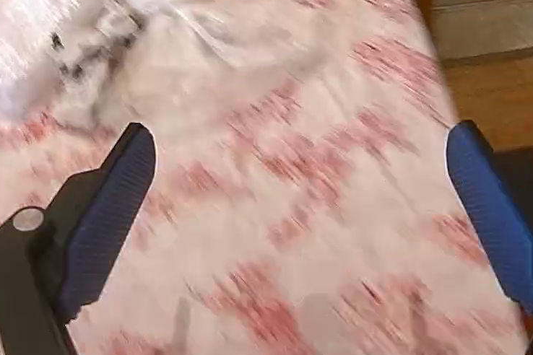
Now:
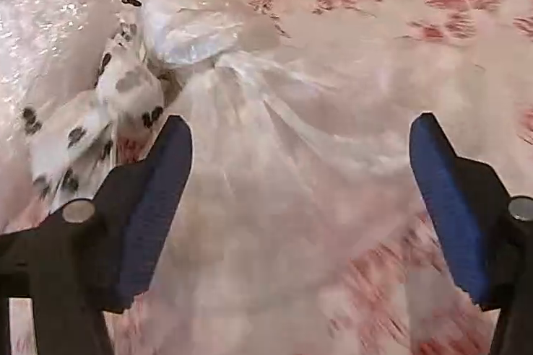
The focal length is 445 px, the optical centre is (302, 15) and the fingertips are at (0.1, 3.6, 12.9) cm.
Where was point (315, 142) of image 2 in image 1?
[217, 48]
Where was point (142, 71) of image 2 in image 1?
[126, 17]
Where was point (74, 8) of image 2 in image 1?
out of view
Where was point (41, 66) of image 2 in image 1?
[64, 14]
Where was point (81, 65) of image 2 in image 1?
[89, 13]
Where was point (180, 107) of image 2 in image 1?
[145, 34]
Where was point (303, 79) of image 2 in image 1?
[218, 19]
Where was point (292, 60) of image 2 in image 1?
[213, 10]
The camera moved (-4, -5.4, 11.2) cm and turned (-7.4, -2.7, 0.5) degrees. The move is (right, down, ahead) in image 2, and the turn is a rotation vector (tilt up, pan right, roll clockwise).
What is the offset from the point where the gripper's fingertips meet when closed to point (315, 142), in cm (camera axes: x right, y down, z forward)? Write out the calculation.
In image 1: (217, 48)
Lens distortion: small
With the camera's turn undone = (217, 48) rotated by (7.4, 2.7, -0.5) degrees = (239, -9)
Disparity in y = -9 - 142 = -151 px
Pixels from centre = -9 - 15 = -24 px
Depth = (focal length × move down - pixels from centre × move ahead) / disparity = (445 × (-5.4) - (-24) × 11.2) / (-151) = (-2403 - (-268.8)) / (-151) = -2134.2 / (-151) = 14.1 cm
Right of the camera = (x - centre x) × depth / focal length = (315 - 302) × 14.1 / 445 = 0.4 cm
Down from the camera = (y - centre y) × depth / focal length = (142 - 15) × 14.1 / 445 = 4.0 cm
From the fingertips = (right, down, depth) - fingertips = (0.4, 4.0, 14.1) - (0.1, 3.6, 12.9) = (0.3, 0.4, 1.2) cm
Would the fingertips close on that exact spot? maybe
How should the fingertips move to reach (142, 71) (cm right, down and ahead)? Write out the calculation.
In image 1: (126, 17)
Lens distortion: small
With the camera's turn undone = (126, 17) rotated by (7.4, 2.7, -0.5) degrees = (148, -39)
Disparity in y = -39 - 71 = -110 px
Pixels from centre = -39 - 15 = -54 px
Depth = (focal length × move down - pixels from centre × move ahead) / disparity = (445 × (-5.4) - (-54) × 11.2) / (-110) = (-2403 - (-604.8)) / (-110) = -1798.2 / (-110) = 16.3 cm
Right of the camera ≈ -6.2 cm
Down from the camera ≈ 2.2 cm
From the fingertips = (right, down, depth) - fingertips = (-6.2, 2.2, 16.3) - (0.1, 3.6, 12.9) = (-6.3, -1.4, 3.4) cm
Would the fingertips close on that exact spot? no
